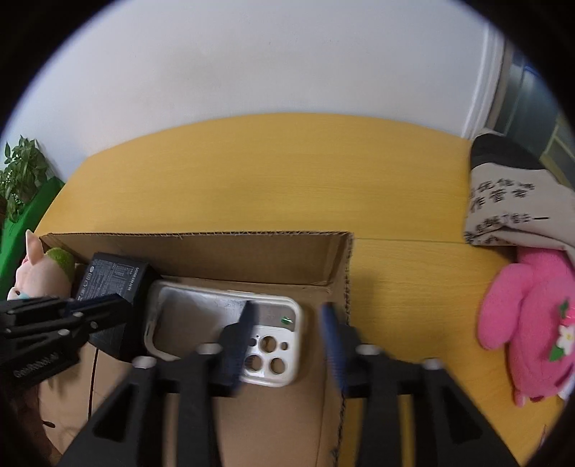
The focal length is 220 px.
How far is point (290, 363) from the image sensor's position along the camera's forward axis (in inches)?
6.37

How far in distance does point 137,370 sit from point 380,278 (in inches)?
8.79

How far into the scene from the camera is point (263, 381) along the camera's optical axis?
0.513ft

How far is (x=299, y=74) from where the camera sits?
39.5cm

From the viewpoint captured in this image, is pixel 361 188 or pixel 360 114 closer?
pixel 361 188

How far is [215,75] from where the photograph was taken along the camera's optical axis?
0.391 m

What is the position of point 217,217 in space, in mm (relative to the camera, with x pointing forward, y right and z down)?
(282, -94, -40)

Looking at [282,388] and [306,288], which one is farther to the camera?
[306,288]

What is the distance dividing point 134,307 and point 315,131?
436mm

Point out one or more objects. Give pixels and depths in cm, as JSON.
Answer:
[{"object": "cardboard box", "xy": [201, 251], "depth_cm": 17.1}]

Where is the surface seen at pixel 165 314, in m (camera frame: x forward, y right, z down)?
(0.195, -0.126, 0.068)

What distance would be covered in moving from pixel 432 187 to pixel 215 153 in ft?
1.305

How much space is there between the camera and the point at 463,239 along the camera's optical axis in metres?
0.241

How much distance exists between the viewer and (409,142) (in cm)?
38.9

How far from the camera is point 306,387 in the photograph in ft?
0.519

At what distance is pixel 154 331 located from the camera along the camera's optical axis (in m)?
0.181

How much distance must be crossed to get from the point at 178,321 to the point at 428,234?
0.311 m

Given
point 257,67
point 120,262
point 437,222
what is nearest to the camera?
point 120,262
